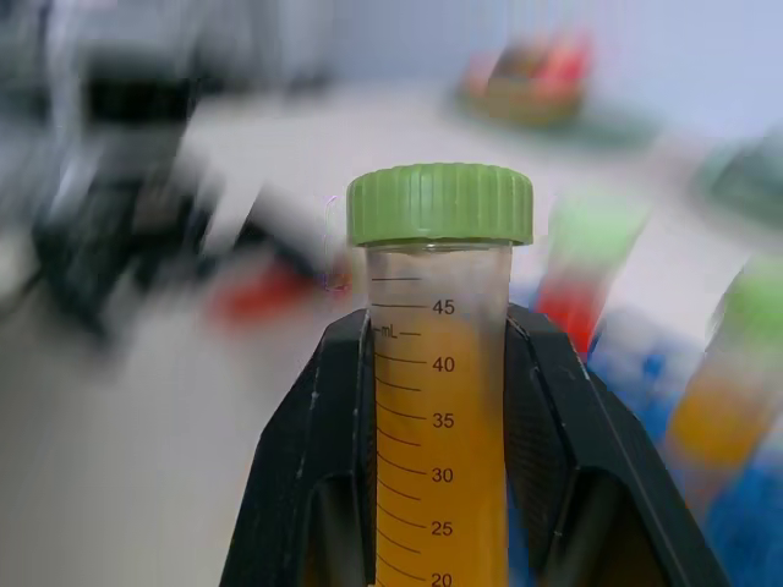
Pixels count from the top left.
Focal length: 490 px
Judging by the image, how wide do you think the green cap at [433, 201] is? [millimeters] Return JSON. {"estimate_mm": 12}
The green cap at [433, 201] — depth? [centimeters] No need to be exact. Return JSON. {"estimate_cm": 8}
